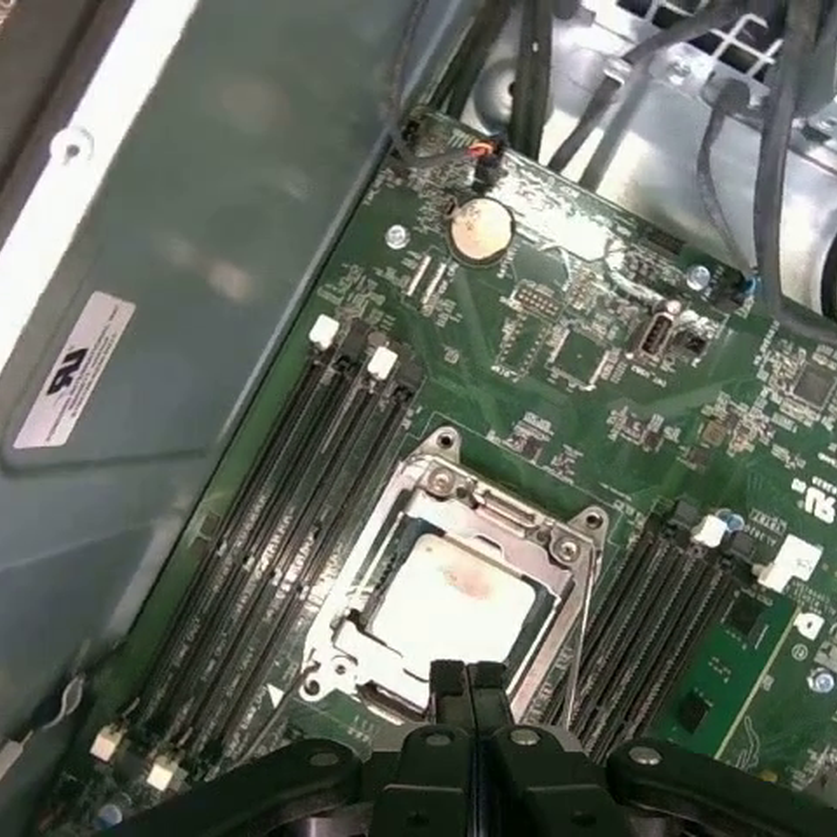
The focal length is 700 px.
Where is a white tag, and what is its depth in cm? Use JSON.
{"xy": [82, 361], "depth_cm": 12.2}
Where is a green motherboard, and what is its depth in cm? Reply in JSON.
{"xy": [609, 374], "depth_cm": 22.9}
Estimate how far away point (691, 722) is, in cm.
21.0
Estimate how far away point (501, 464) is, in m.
0.23
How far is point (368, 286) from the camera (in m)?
0.23
